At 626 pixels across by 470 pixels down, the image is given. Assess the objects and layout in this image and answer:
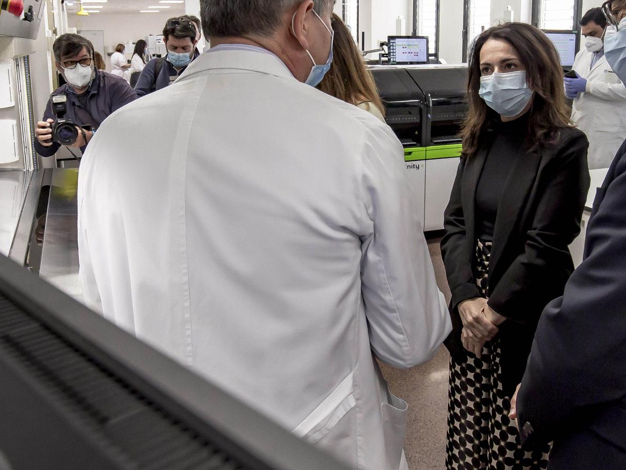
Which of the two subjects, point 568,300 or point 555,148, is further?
point 555,148

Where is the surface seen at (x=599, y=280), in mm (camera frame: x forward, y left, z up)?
(1112, -451, -72)

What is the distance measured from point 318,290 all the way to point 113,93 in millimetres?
3107

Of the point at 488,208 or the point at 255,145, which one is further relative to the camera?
the point at 488,208

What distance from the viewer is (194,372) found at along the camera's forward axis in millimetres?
277

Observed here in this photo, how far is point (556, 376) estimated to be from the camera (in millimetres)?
1173

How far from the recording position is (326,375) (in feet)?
3.78

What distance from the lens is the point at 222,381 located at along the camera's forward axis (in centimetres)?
111

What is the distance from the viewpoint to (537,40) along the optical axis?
1.98 meters

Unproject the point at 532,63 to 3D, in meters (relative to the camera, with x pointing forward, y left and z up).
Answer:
(1.95, -0.60, 0.47)

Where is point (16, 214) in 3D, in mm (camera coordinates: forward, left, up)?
(3273, 1457, 103)

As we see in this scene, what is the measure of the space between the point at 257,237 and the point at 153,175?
0.19m

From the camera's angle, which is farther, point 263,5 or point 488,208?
point 488,208

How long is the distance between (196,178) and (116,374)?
2.52 ft

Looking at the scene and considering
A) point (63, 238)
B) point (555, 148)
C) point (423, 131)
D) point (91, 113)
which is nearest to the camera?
point (555, 148)

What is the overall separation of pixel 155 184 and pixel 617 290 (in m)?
0.73

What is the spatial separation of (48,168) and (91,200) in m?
3.86

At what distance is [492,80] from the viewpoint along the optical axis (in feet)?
6.52

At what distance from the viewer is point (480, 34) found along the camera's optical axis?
2.06m

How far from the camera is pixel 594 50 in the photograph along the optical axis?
4.75 m

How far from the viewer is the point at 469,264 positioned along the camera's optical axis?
1988 mm

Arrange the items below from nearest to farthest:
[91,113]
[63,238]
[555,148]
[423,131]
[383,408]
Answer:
[383,408] → [555,148] → [63,238] → [91,113] → [423,131]

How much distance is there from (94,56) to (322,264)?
4379 millimetres
